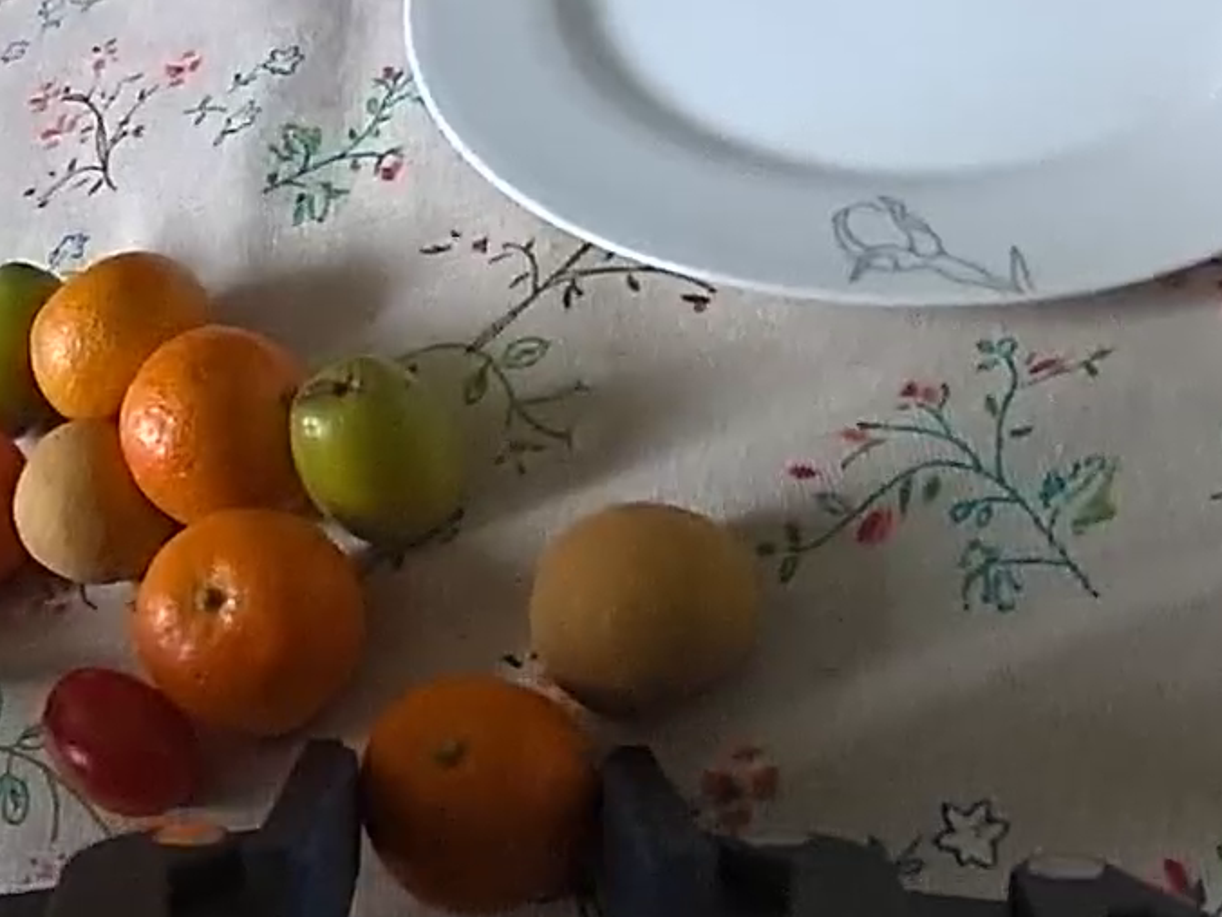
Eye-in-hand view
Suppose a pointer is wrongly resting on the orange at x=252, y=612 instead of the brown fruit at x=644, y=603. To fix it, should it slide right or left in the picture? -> right
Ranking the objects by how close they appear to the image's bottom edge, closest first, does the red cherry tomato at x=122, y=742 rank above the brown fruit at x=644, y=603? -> yes
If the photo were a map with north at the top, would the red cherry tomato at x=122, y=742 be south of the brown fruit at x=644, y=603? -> yes
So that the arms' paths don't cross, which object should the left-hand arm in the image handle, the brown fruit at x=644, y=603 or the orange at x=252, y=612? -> the orange
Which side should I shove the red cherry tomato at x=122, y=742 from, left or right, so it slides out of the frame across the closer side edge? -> right
